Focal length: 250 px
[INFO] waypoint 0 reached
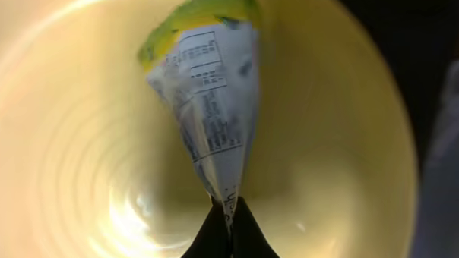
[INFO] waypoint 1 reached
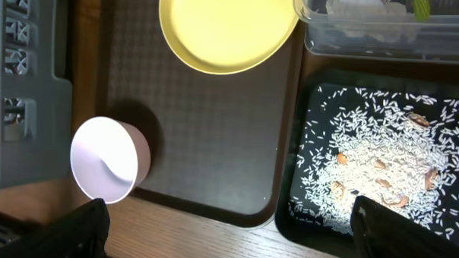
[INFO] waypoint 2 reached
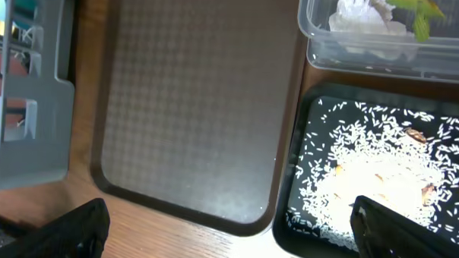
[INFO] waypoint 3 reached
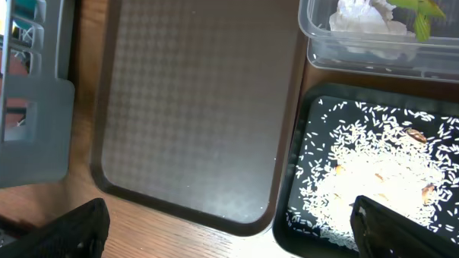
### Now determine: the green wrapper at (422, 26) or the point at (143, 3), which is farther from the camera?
the point at (143, 3)

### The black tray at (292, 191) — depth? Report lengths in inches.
about 11.8 inches

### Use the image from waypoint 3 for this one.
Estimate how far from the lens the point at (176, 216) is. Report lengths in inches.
about 13.5 inches

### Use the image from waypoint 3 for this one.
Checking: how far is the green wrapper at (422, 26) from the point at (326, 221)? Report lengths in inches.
about 8.4 inches

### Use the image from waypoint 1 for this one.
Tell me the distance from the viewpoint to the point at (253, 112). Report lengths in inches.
about 12.1 inches

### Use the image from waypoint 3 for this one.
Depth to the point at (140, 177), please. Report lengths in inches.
about 14.5 inches

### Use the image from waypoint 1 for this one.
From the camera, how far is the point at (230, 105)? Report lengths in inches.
about 12.5 inches

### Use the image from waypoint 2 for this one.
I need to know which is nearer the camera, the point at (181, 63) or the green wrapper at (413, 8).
the green wrapper at (413, 8)

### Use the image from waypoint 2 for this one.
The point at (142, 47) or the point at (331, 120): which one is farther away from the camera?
the point at (142, 47)

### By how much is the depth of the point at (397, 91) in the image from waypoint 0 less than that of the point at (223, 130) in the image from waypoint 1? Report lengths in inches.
8.8 inches

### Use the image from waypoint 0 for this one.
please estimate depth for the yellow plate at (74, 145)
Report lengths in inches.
about 3.8 inches

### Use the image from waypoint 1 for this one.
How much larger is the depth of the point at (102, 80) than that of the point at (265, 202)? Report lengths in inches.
about 3.0 inches

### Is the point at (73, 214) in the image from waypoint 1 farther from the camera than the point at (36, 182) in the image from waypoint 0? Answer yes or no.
no

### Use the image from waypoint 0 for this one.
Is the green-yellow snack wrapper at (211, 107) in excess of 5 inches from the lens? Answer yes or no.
no

